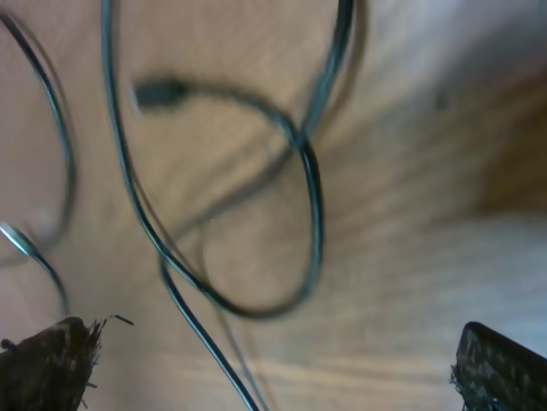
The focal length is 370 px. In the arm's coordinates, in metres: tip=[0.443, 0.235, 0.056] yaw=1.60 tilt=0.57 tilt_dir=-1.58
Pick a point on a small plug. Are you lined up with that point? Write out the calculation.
Small plug: at (163, 93)
Where the gripper would land: (370, 237)
Offset right in the picture: about -0.113 m
Offset up in the picture: about 0.047 m
Picture right, in the arm's axes = (cos(yaw), sin(yaw)) = (cos(1.60), sin(1.60)) = (-0.029, 1.000)
Picture up, in the arm's axes = (-sin(yaw), cos(yaw)) = (-1.000, -0.029)
Move = offset right * picture right + offset up * picture up = -0.113 * (-0.029, 1.000) + 0.047 * (-1.000, -0.029) = (-0.044, -0.114) m
New position = tip + move = (0.443, 0.235) + (-0.044, -0.114) = (0.399, 0.121) m
Length of the move = sqrt((-0.044)^2 + (-0.114)^2) = 0.122 m
Lined up (within 0.02 m)? 0.122 >= 0.02, so no
